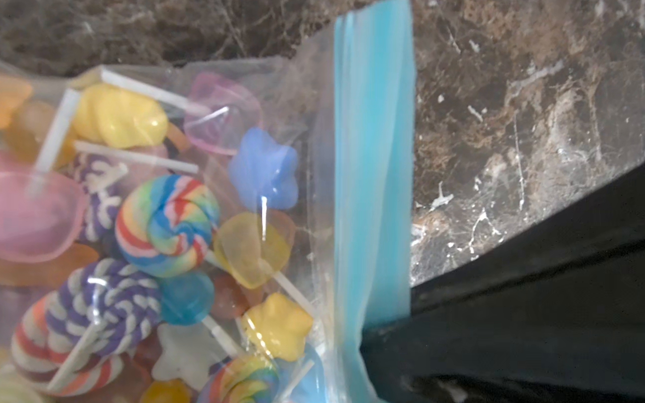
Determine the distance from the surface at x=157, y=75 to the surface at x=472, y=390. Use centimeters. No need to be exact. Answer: ~13 cm.
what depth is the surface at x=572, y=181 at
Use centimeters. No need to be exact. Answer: ~18 cm.
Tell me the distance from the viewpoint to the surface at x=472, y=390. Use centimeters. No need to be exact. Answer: ~7 cm.
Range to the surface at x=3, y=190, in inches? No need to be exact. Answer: ~3 in.
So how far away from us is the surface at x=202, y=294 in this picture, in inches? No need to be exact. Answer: ~4 in.
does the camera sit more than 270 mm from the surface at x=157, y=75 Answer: No.
